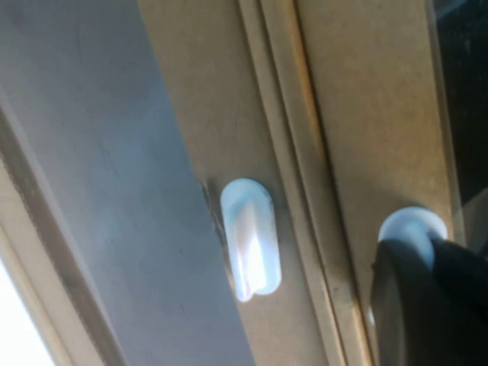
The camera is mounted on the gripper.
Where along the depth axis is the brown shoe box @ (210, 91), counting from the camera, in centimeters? Approx. 11.8 cm
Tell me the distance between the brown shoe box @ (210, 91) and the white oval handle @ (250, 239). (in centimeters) Approx. 4.1 cm
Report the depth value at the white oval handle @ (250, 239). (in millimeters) Approx. 126 mm
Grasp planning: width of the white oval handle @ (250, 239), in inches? Approx. 0.6 in
